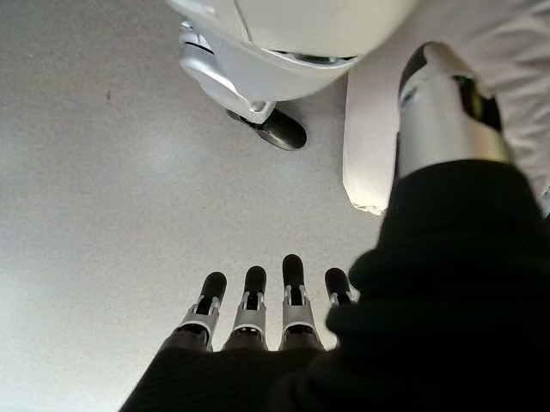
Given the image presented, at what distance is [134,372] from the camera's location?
0.641 m

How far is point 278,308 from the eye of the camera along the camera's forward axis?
2.061ft

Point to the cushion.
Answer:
[365,146]

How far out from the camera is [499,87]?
0.246 m
